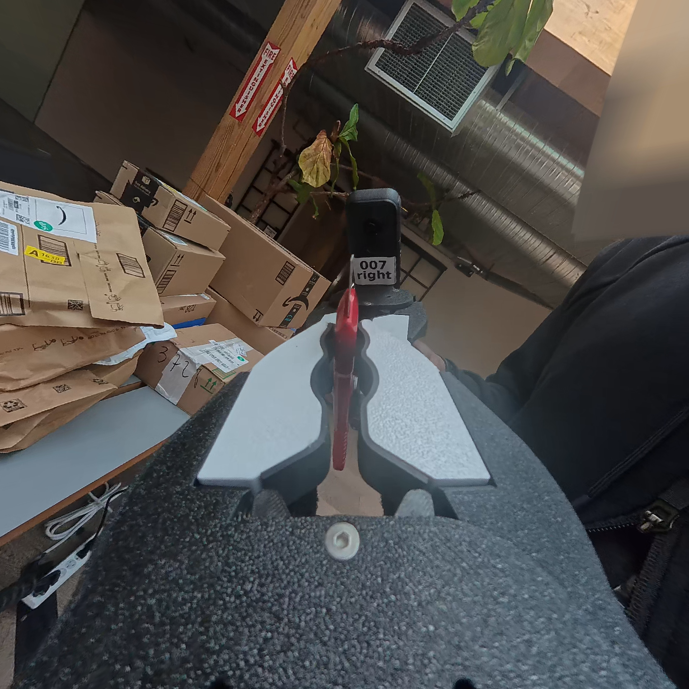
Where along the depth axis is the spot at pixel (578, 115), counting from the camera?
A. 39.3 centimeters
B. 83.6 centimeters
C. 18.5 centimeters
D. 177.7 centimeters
D
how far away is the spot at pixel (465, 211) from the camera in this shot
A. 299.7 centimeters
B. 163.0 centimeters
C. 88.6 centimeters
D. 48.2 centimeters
A
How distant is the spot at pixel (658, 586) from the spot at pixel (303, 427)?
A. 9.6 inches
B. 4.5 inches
A
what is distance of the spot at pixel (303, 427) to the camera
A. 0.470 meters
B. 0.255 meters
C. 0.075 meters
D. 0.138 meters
C
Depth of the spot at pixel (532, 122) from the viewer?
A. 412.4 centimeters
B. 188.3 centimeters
B
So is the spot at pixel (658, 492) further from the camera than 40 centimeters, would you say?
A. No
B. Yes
A
